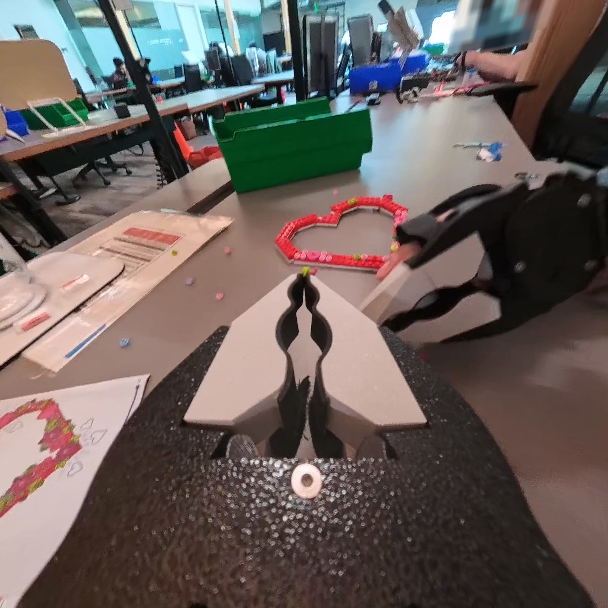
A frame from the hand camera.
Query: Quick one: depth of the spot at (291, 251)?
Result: 31.8 centimetres.
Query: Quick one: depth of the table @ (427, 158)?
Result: 55.0 centimetres.
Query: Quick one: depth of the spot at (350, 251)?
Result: 32.6 centimetres.
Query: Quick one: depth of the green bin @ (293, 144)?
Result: 46.2 centimetres.
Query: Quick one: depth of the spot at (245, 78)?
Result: 387.3 centimetres.
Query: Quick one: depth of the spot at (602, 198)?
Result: 13.5 centimetres.
